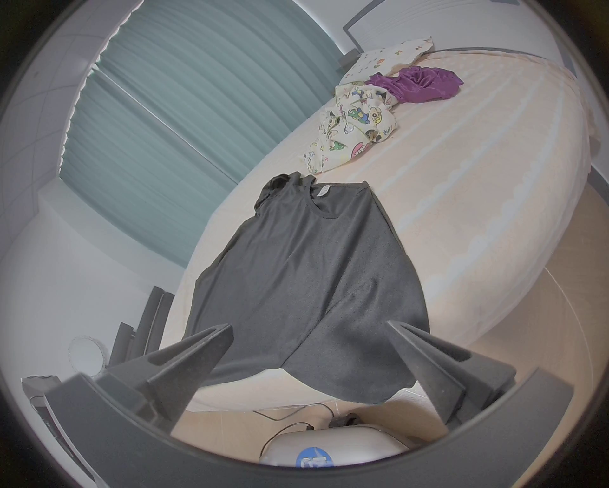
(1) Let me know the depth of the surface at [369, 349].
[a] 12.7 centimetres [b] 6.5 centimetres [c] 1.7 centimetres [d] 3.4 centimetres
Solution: a
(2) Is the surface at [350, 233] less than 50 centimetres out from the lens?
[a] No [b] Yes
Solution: b
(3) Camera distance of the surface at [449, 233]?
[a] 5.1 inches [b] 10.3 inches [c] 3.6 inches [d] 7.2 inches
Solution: a
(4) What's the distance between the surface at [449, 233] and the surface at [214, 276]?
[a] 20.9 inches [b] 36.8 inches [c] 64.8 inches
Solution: a
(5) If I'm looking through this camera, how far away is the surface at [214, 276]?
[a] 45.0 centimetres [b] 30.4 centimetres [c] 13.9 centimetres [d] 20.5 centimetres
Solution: a
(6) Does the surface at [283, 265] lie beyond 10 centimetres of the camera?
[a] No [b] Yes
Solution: b
